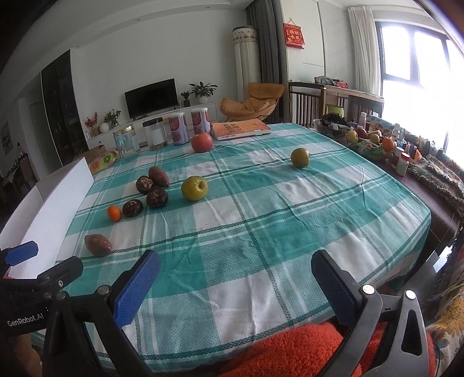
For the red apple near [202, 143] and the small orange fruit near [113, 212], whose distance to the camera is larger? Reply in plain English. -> The red apple is further away.
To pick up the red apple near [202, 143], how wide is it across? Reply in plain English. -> It's about 7 centimeters across.
